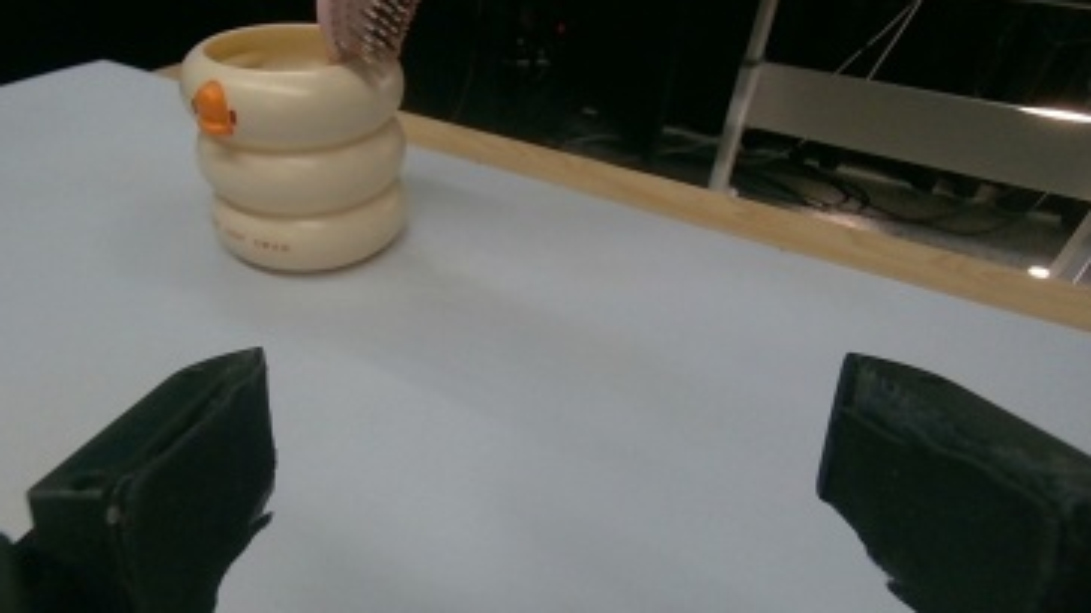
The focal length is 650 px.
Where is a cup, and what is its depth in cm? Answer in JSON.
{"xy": [294, 112], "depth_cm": 27.4}
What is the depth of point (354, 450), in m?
0.242
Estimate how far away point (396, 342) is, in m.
0.291
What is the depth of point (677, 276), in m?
0.341
